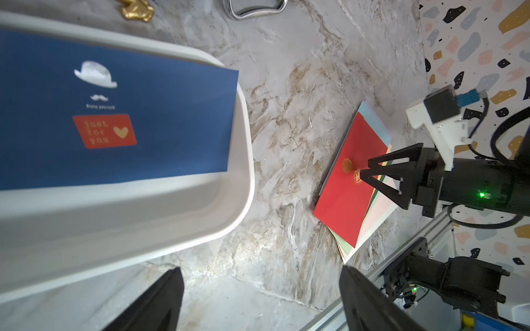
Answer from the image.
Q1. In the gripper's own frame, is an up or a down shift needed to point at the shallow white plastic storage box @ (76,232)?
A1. Down

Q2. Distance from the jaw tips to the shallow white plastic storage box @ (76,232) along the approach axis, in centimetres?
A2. 7 cm

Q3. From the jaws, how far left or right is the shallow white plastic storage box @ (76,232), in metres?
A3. Left 0.18 m

